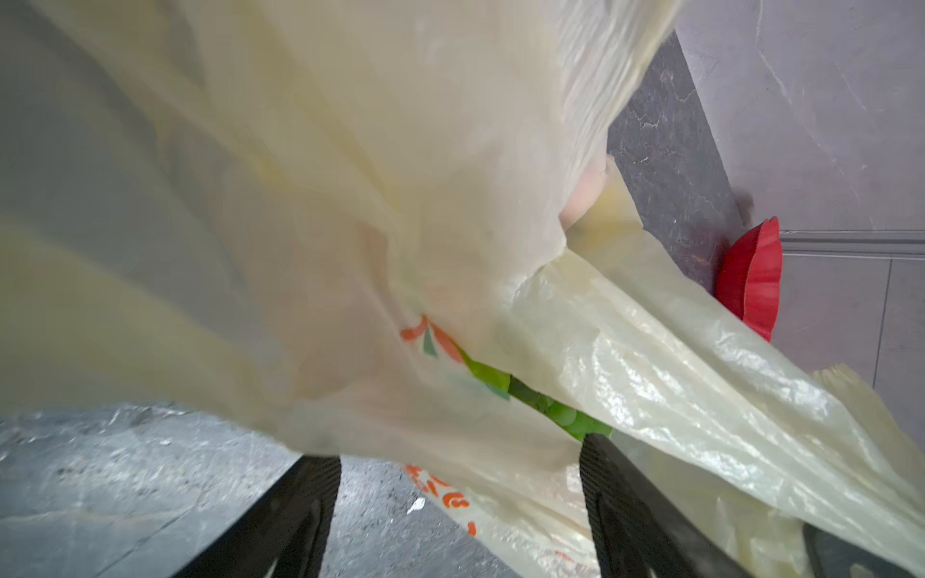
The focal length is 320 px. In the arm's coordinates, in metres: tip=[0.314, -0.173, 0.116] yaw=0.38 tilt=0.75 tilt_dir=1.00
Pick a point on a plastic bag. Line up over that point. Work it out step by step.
Plastic bag: at (155, 287)
Spot straight below the gripper: (342, 364)
Offset right in the picture ≈ -0.073 m
Offset up in the picture ≈ 0.043 m
Picture right, in the arm's axes = (cos(yaw), sin(yaw)) = (cos(0.38), sin(0.38)) = (0.929, 0.371)
Picture up, in the arm's axes = (-sin(yaw), cos(yaw)) = (-0.371, 0.929)
Move = offset right × picture right + offset up × picture up = -0.073 × (0.929, 0.371) + 0.043 × (-0.371, 0.929) = (-0.084, 0.013) m
Goal = tip + move = (0.314, -0.173) + (-0.084, 0.013) = (0.230, -0.160) m
Distance to move = √((-0.084)² + 0.013²) = 0.085 m
Lined up before the move (within 0.02 m)? 0.085 ≥ 0.02, so no
